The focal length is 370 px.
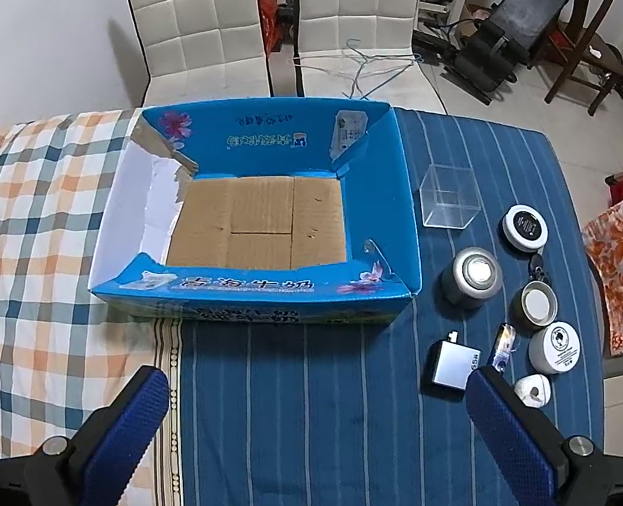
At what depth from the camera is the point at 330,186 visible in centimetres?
48.4

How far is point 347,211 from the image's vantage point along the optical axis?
46.6 centimetres

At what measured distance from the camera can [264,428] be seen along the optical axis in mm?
370

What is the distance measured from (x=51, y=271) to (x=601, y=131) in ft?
8.226

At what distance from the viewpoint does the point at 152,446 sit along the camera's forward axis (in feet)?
1.165

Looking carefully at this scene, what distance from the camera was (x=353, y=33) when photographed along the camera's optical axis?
3.307 ft

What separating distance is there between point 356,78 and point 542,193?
69.8 centimetres

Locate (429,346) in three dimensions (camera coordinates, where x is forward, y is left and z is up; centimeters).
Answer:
(40.8, -14.1, -11.1)

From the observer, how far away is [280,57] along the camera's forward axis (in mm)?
1640

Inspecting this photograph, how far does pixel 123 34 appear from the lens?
99.3cm

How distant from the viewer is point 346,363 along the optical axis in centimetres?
40.0

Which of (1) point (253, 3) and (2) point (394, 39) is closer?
(1) point (253, 3)

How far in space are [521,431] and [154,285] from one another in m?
0.359

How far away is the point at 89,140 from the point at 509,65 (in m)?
1.699

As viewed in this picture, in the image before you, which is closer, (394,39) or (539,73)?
(394,39)

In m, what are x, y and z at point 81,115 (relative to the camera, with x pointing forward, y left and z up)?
(0.562, 0.441, 0.267)

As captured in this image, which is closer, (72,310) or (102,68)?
(72,310)

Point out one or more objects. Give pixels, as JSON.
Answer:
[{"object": "blue box", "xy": [254, 286]}]
